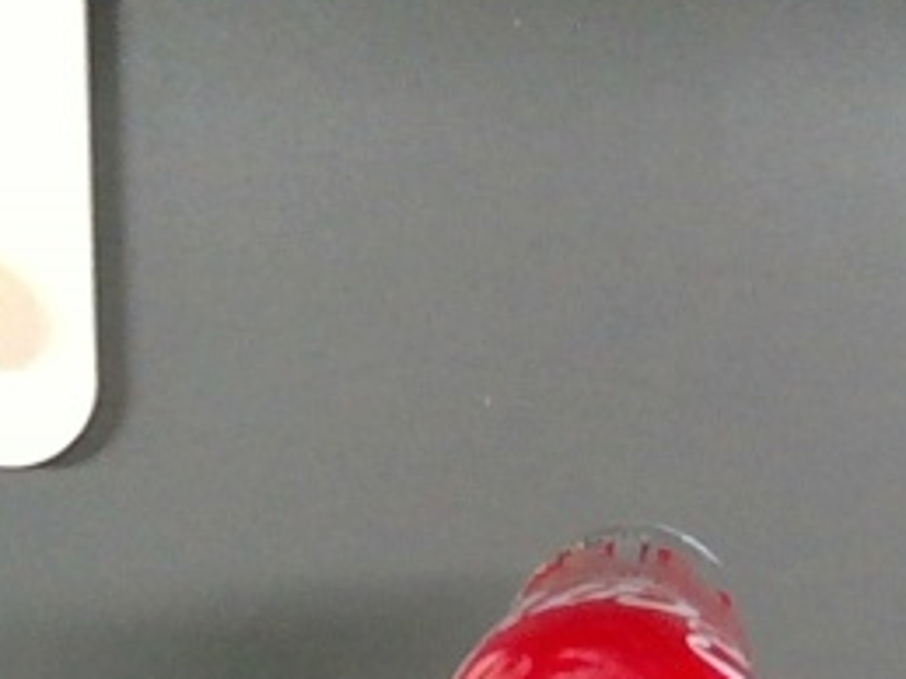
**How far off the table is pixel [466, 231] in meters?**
~0.000 meters

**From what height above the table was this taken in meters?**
~0.530 meters

